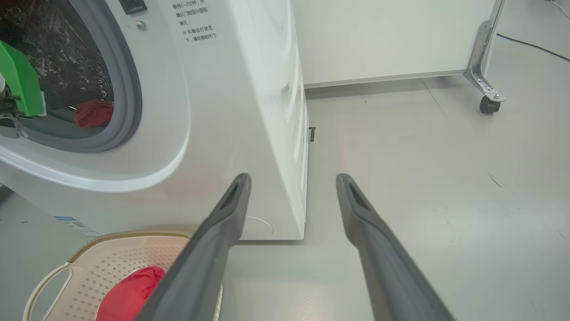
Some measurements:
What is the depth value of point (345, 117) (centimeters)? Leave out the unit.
73.8
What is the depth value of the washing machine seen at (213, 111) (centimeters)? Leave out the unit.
22.9
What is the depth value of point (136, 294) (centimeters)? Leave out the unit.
34.0
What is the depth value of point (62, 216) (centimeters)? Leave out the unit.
44.8
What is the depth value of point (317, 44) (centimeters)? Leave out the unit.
69.3
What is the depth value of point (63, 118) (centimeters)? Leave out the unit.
33.7
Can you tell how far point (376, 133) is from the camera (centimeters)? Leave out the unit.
65.9
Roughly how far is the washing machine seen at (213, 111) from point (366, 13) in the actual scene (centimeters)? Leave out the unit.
61.4
